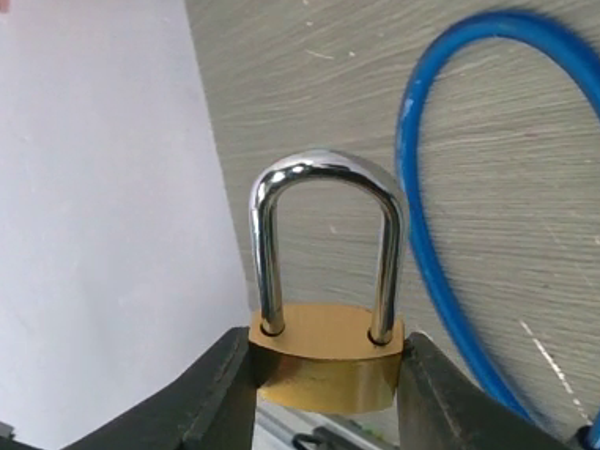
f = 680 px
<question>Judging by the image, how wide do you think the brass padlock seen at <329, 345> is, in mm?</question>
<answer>approx. 27 millimeters</answer>
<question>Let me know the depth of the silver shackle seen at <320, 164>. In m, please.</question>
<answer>approx. 0.111 meters</answer>
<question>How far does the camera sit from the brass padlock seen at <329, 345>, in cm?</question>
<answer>approx. 13.8 centimeters</answer>
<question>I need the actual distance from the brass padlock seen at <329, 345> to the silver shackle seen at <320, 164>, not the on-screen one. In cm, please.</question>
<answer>approx. 4.3 centimeters</answer>
